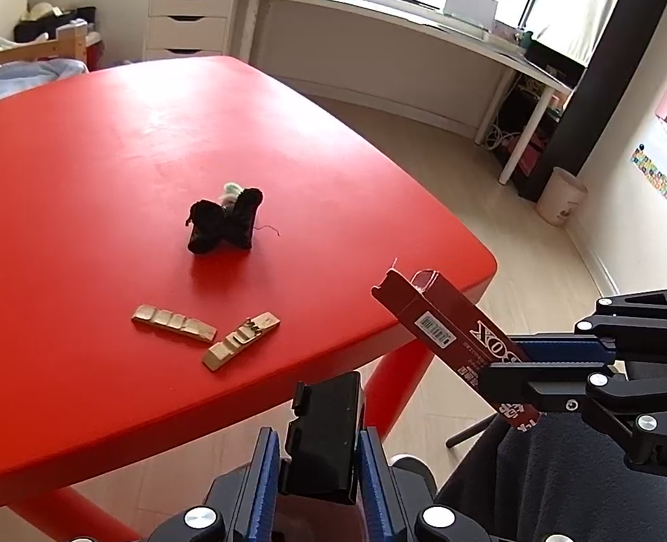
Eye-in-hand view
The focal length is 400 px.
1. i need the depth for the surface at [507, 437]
11.8in.
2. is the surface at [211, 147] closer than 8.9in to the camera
No.
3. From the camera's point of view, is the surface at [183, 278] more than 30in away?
No.
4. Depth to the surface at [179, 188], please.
14.3in.
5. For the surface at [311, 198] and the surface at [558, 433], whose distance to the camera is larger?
The surface at [311, 198].
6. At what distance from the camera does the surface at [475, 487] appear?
12.7in.
